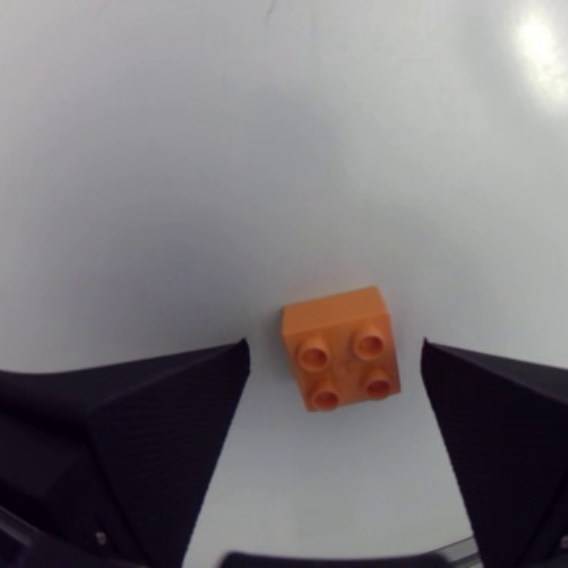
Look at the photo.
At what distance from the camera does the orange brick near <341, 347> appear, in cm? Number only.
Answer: 10.2
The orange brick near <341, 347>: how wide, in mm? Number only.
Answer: 31
